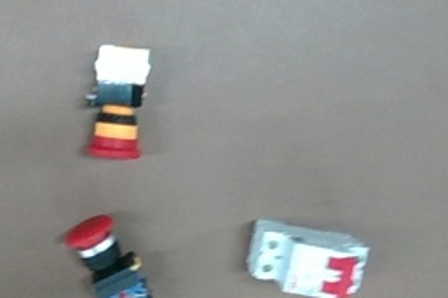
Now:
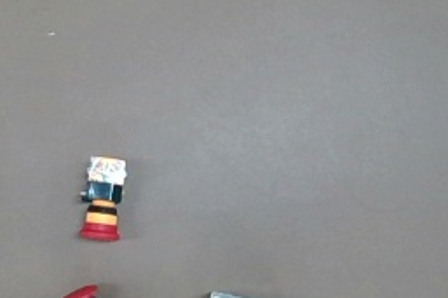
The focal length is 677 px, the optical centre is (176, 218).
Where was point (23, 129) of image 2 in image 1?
[3, 6]
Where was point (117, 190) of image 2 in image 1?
[136, 92]
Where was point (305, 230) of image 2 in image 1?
[379, 140]
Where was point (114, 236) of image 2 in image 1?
[133, 153]
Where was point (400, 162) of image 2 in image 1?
out of view
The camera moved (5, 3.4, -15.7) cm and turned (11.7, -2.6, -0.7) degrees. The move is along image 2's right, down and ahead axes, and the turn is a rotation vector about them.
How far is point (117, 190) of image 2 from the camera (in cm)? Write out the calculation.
Same point in image 1: (136, 92)
Lens distortion: small
Corrected for the turn = (136, 92) rotated by (-11.7, 2.6, 0.7) degrees = (168, 231)
Parallax in x = 168 - 117 = 51 px
Pixels from centre = 168 - 176 = -8 px
Depth = (focal length * move right - pixels from centre * move ahead) / parallax = (677 * 5 - (-8) * (-15.7)) / 51 = (3385 - 125.6) / 51 = 3259.4 / 51 = 63.9 cm
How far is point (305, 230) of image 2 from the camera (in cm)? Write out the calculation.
Same point in image 1: (379, 140)
Lens distortion: small
Corrected for the turn = (379, 140) rotated by (-11.7, 2.6, 0.7) degrees = (413, 281)
Parallax in x = 413 - 305 = 108 px
Pixels from centre = 413 - 176 = 237 px
Depth = (focal length * move right - pixels from centre * move ahead) / parallax = (677 * 5 - 237 * (-15.7)) / 108 = (3385 - (-3720.9)) / 108 = 7105.9 / 108 = 65.8 cm
